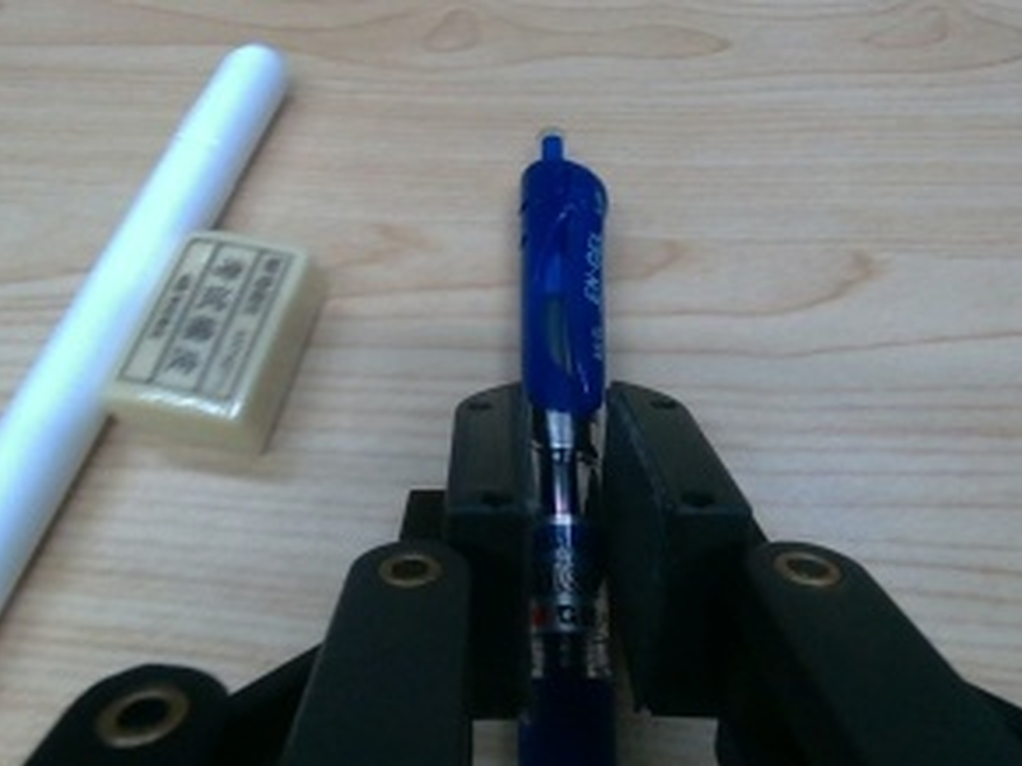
Quick check: width of the cream eraser near [215, 337]? Report lengths in centimetres. Leave out the unit. Answer: 2.3
How far does the cream eraser near [215, 337] extend at its longest? Report lengths in centimetres. Leave out the unit. Answer: 3.4
Estimate, in the real 3D scene, the distance from the cream eraser near [215, 337] to the white pen near [43, 421]. Report lengths in centimetres. Leave out the unit. Answer: 2.7
How far is the blue pen near [565, 330] from where the picture was taken? Report lengths in centimetres. Leave out the unit. Answer: 9.9
